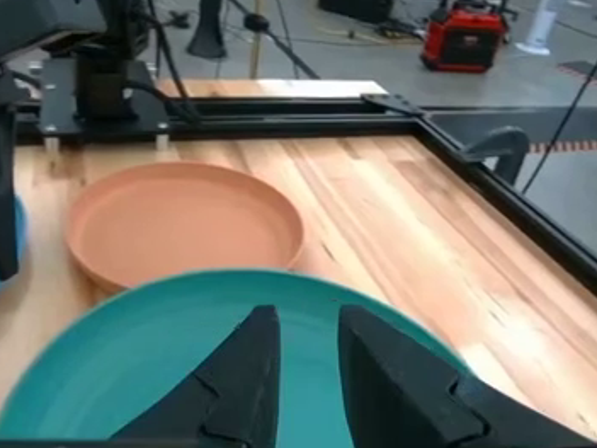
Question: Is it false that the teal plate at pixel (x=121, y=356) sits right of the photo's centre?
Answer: yes

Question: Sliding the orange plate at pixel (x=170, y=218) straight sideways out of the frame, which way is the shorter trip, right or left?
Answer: left

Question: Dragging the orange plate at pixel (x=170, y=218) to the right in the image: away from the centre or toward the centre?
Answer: toward the centre

